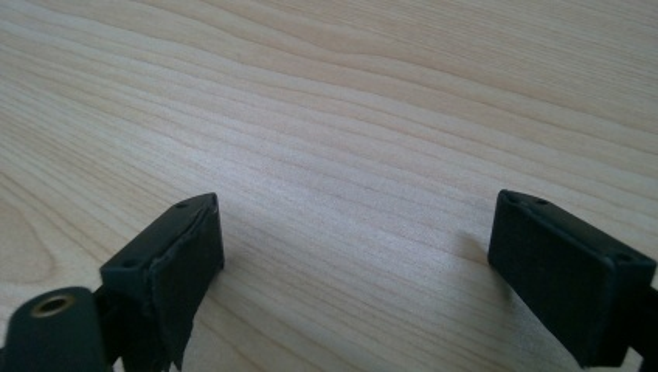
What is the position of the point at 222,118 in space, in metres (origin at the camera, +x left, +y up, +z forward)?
(0.041, 0.027, 0.132)

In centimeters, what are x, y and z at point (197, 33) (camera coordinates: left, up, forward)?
(6.0, 7.1, 15.6)

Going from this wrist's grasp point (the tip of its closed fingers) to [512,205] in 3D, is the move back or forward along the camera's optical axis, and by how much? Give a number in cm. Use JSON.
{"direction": "back", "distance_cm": 3.1}

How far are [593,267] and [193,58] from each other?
0.156 m

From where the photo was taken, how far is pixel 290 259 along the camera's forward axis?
4.16 inches

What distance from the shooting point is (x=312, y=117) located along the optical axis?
0.133m

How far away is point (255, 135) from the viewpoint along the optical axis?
0.420 feet

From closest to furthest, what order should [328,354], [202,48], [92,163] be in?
1. [328,354]
2. [92,163]
3. [202,48]

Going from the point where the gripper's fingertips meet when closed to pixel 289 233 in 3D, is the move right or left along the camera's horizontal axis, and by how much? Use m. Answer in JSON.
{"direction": "left", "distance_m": 0.021}

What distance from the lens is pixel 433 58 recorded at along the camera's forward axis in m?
0.149

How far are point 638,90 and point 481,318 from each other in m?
0.124

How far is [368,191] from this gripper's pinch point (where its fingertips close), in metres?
0.010

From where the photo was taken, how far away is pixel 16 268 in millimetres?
104

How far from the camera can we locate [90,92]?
0.453 ft

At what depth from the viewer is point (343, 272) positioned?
10.4 cm

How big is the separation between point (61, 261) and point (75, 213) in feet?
0.054

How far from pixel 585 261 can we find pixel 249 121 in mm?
112

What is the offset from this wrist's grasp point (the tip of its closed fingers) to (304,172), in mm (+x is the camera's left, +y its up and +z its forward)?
(17, 13, 8)

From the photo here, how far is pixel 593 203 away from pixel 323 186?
9.4cm

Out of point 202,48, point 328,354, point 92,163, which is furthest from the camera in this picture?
point 202,48

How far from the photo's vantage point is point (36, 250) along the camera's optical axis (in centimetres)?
10.6

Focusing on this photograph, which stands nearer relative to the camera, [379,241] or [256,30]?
[379,241]

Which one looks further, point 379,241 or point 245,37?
point 245,37

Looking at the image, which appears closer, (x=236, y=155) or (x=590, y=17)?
(x=236, y=155)

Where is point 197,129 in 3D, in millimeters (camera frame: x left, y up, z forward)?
(50, 22, 129)

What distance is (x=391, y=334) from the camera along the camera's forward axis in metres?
0.096

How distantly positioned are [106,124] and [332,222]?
9.7 centimetres
